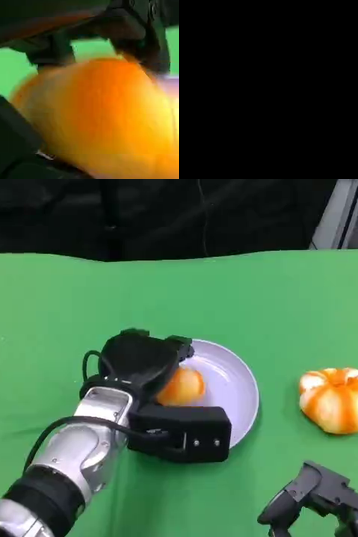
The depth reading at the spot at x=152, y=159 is 0.11 metres.
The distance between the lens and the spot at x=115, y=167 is 0.11 metres.
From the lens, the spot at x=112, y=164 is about 0.11 metres away.
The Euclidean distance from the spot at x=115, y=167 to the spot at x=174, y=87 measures 0.15 metres.
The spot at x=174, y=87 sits 0.24 metres from the camera.
